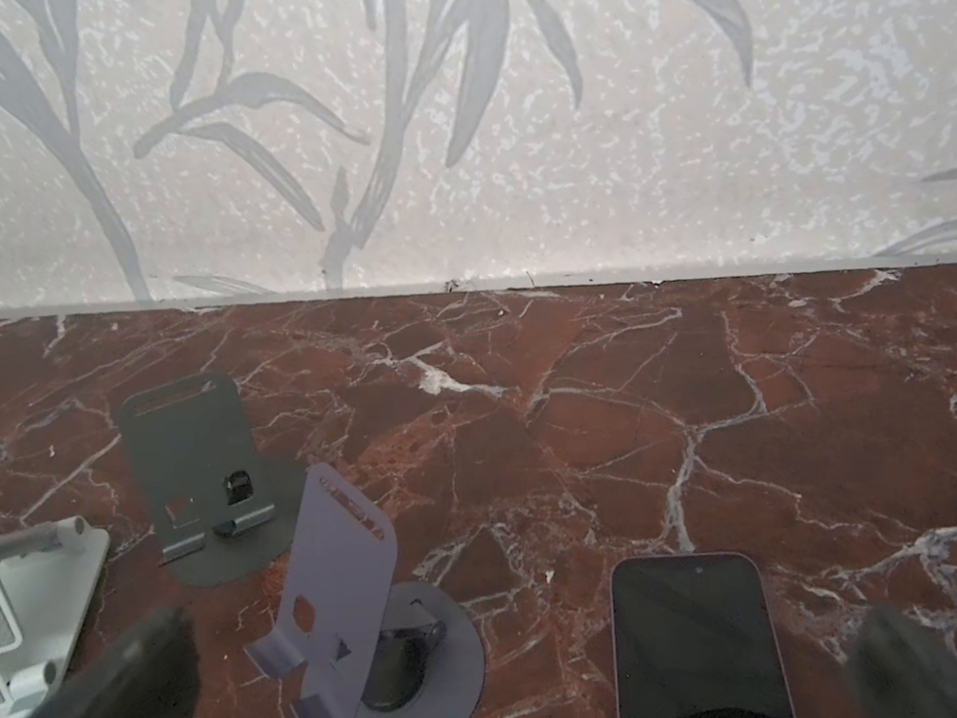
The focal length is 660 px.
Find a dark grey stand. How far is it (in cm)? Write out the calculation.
Location: (223, 493)
Opposite edges: (186, 379), (252, 572)
Span in pixels = sqrt((252 - 186)^2 + (572 - 379)^2) = 204 px
Physical span ≈ 11.2 cm
Distance = focal length * physical span / span in pixels = 660 * 11.2 / 204 = 36.2 cm
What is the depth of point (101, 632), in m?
0.351
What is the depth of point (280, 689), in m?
0.314
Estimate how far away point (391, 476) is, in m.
0.407
